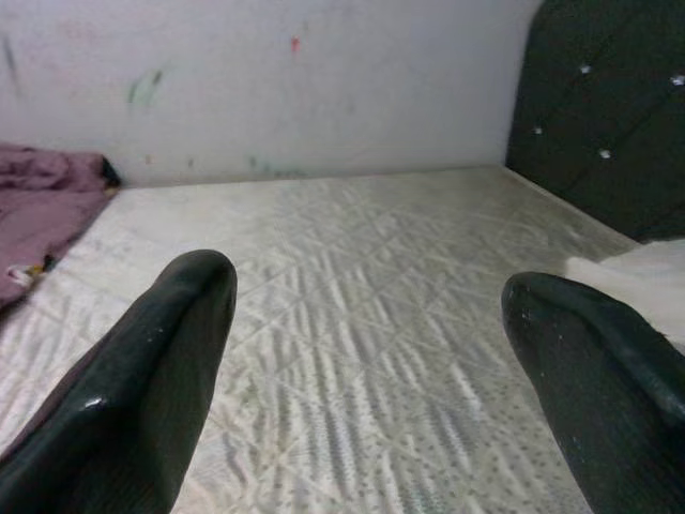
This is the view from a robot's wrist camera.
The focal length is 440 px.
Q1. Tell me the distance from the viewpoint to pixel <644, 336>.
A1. That's 6.8cm.

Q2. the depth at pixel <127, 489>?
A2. 6.1cm from the camera.

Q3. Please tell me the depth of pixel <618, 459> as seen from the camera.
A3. Maybe 6.7cm.

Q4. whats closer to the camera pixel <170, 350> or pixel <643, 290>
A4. Looks like pixel <170, 350>.

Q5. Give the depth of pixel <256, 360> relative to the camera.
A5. I'd say 66.3cm.

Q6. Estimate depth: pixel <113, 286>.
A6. Roughly 84.0cm.

